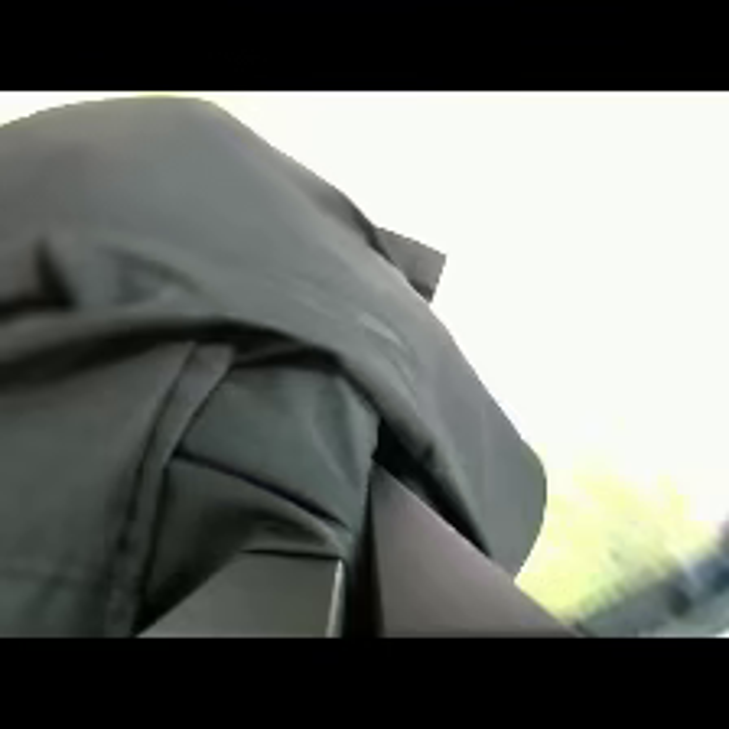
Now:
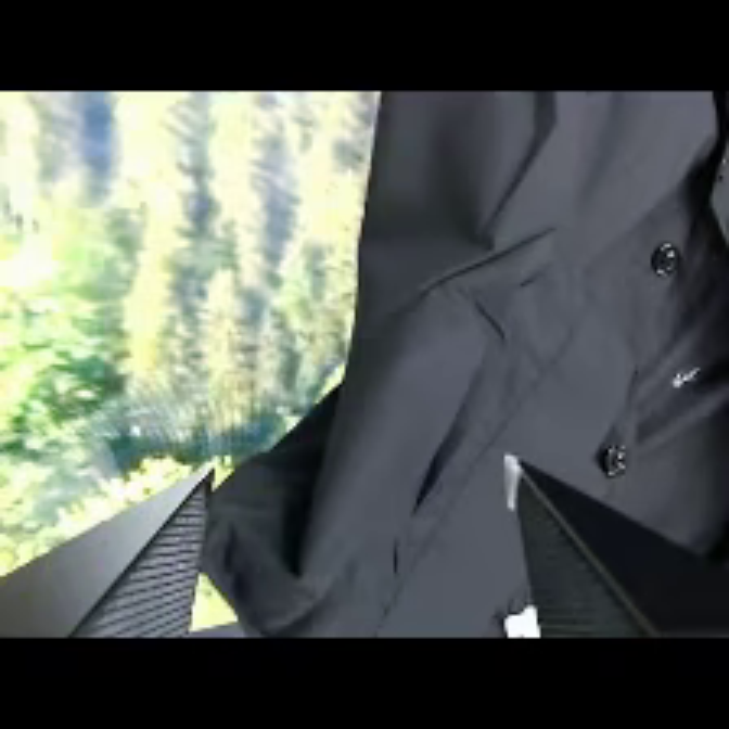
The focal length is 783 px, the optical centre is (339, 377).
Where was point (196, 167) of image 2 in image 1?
out of view
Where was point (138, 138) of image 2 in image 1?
out of view
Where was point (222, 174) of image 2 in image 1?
out of view
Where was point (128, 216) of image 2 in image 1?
out of view
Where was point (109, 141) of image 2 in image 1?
out of view
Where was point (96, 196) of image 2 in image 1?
out of view
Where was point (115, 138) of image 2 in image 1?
out of view
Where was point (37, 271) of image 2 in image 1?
out of view
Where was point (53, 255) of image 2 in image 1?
out of view
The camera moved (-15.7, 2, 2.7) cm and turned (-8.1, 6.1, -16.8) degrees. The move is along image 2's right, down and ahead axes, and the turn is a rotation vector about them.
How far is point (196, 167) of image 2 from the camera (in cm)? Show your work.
In image 1: out of view, so can't triangulate
Estimated depth ≈ 28.0 cm
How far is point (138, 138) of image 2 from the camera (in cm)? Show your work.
In image 1: out of view, so can't triangulate
Estimated depth ≈ 27.1 cm
